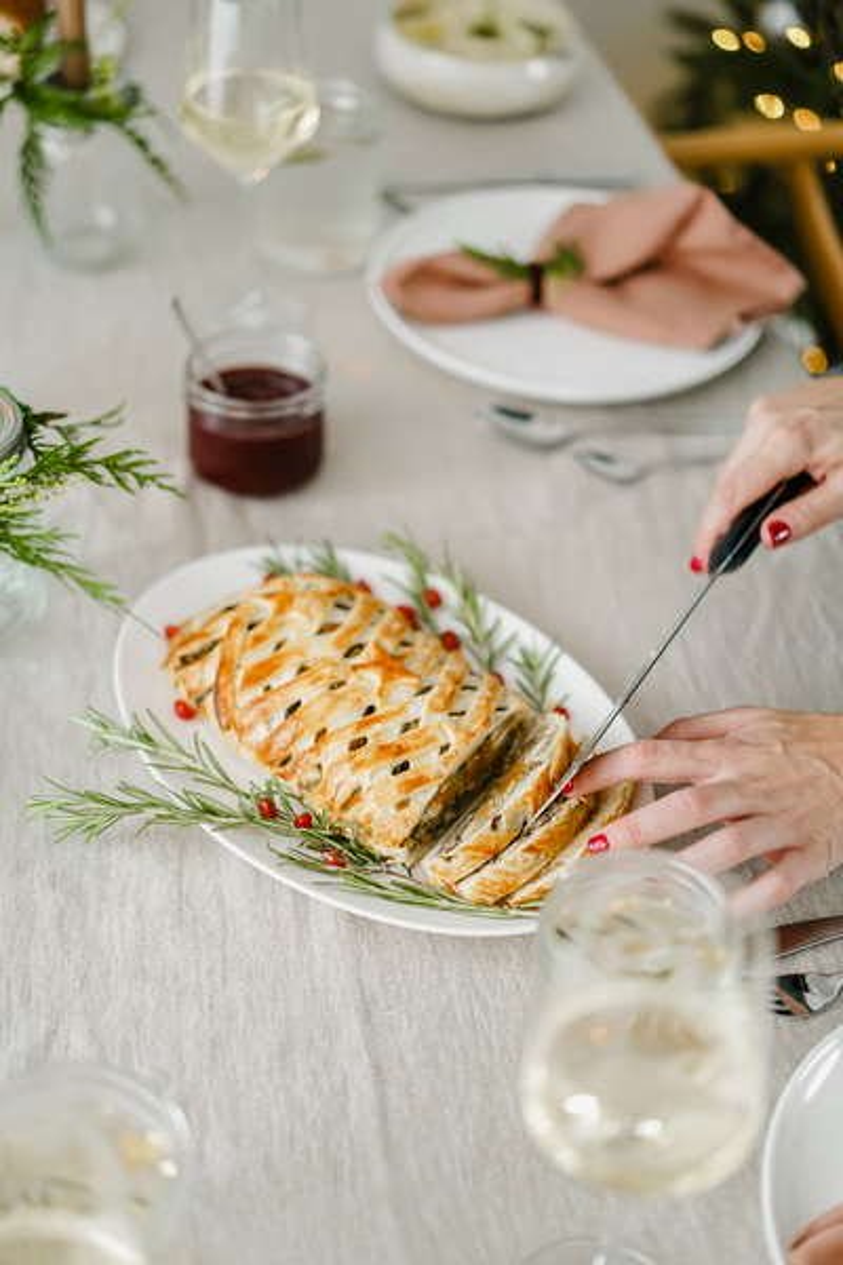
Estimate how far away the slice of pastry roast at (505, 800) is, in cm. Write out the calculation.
Opposite edges: (567, 720), (432, 884)
Real size ≈ 10.6 cm
Size in the image = √((567 - 432)² + (884 - 720)²) = 212 px
Focal length ≈ 2490 px
Depth = focal length · real size / size in the image = 2490 · 10.6 / 212 = 124.5 cm
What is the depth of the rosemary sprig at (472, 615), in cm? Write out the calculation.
Opposite edges: (445, 544), (493, 670)
Real size ≈ 7.3 cm
Size in the image = √((493 - 445)² + (670 - 544)²) = 135 px
Depth = focal length · real size / size in the image = 2490 · 7.3 / 135 = 134.6 cm
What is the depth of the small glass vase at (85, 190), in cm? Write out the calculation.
Opposite edges: (101, 126), (101, 269)
Real size ≈ 9.0 cm
Size in the image = 269 - 126 = 143 px
Depth = focal length · real size / size in the image = 2490 · 9.0 / 143 = 156.7 cm
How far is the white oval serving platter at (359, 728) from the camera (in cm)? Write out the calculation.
Opposite edges: (119, 630), (559, 779)
Real size ≈ 24.6 cm
Size in the image = √((559 - 119)² + (779 - 630)²) = 465 px
Depth = focal length · real size / size in the image = 2490 · 24.6 / 465 = 131.7 cm
